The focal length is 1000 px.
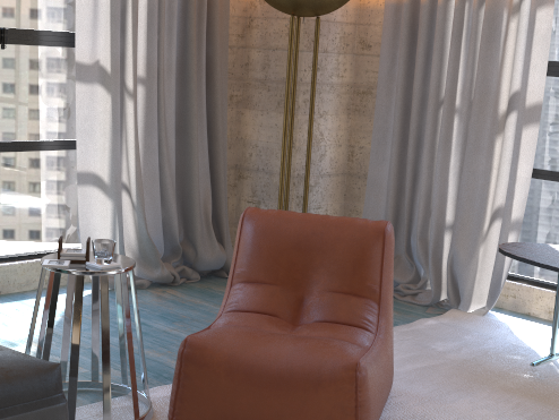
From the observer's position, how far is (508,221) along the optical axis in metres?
5.71

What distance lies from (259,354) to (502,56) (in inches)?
107

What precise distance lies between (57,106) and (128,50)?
0.53 m

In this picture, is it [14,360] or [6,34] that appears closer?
[14,360]

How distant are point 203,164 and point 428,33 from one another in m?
1.58

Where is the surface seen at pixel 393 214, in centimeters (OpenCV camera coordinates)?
(70, 3, 623)

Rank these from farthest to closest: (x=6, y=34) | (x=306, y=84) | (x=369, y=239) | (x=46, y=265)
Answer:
1. (x=306, y=84)
2. (x=6, y=34)
3. (x=369, y=239)
4. (x=46, y=265)

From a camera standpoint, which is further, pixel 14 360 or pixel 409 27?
pixel 409 27

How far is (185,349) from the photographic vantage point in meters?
3.77

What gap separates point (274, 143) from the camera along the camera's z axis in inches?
258

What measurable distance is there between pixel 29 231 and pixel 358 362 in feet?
9.06

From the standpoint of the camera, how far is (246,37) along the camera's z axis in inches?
262

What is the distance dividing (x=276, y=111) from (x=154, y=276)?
4.54 ft

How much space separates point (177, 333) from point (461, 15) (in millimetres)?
2480

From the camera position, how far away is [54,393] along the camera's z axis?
3.36m

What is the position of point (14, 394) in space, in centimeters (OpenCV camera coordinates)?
(-86, 60, 324)

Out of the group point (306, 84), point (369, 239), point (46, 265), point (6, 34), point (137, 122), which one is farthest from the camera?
point (306, 84)

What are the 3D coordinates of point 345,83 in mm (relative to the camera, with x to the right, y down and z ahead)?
(438, -841, 6667)

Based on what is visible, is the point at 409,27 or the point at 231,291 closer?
the point at 231,291

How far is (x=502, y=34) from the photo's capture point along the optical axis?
568 cm

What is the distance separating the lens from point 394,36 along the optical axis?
627cm

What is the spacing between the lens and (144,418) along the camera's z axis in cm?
383

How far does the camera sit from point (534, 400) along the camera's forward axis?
14.4 ft
